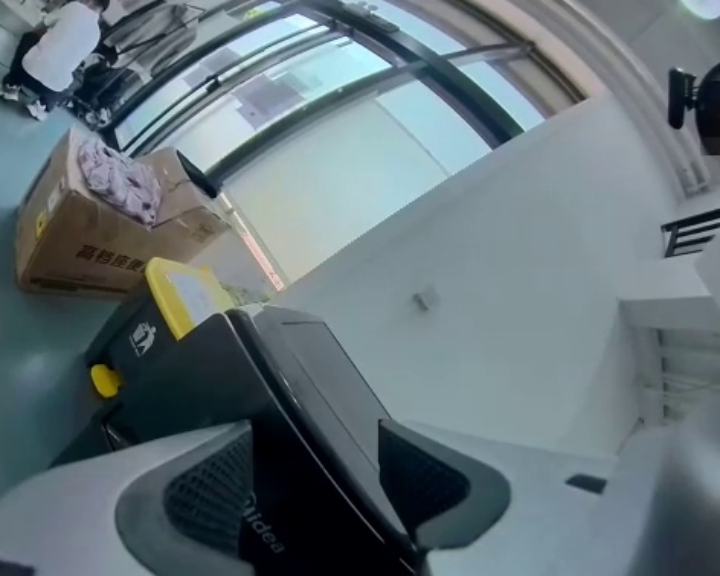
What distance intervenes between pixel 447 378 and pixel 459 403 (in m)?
0.140

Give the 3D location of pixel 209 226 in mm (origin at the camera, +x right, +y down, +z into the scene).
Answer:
(-675, -303, 909)

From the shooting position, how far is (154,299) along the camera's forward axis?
493 millimetres

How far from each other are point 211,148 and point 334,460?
189.9 centimetres

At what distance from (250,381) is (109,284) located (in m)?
1.172

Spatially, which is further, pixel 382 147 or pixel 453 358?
pixel 382 147

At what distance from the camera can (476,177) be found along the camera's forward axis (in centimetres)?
107.5

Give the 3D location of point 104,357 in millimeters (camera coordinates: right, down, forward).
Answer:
(-891, 229, 487)

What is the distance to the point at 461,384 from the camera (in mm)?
973

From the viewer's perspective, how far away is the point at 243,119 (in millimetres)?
1328

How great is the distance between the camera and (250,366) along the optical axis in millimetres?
95

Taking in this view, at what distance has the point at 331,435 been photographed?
0.333 ft

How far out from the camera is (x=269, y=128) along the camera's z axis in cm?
130.9

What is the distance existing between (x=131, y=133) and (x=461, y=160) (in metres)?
2.642

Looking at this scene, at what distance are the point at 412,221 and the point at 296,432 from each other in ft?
3.351

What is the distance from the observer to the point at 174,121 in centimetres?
123.5

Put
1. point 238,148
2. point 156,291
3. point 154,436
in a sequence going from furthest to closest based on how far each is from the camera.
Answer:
point 238,148 > point 156,291 > point 154,436

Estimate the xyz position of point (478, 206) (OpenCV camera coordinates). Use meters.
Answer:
(0.566, -0.389, 1.059)

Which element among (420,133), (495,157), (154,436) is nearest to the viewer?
(154,436)

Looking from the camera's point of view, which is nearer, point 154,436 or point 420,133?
point 154,436

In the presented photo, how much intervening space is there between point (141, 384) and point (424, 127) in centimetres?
193.0

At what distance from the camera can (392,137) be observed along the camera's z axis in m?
1.442
